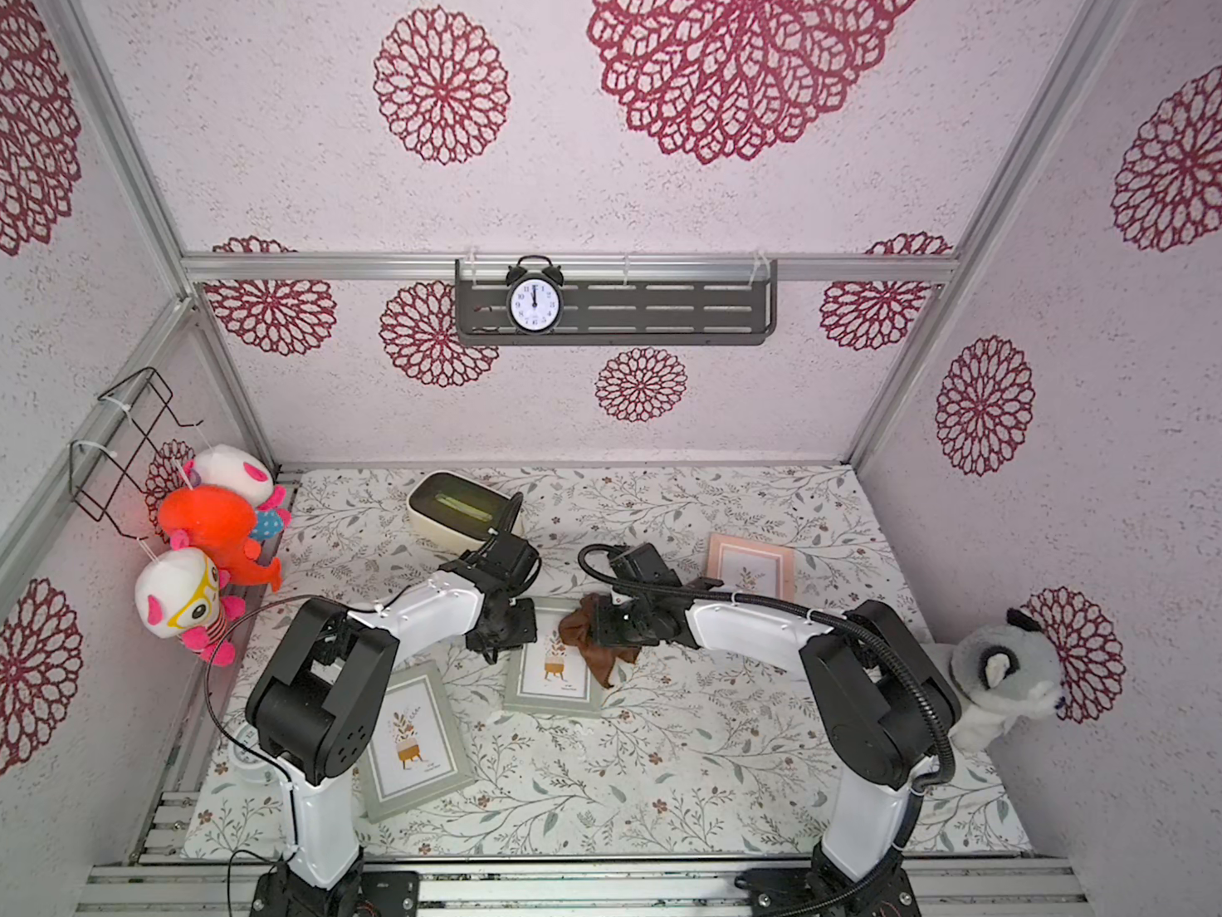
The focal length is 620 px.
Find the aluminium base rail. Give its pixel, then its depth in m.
(461, 899), 0.767 m
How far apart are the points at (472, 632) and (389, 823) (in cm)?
32.6
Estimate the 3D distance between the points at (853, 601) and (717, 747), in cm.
37.0
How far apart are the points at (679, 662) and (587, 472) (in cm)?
43.3
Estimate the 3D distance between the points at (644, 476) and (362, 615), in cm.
80.0
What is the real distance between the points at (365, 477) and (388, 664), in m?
0.775
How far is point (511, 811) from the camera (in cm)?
83.2
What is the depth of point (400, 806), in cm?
81.8
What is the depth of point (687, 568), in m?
1.086
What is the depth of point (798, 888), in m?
0.762
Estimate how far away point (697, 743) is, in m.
0.887
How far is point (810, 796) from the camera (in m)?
0.840
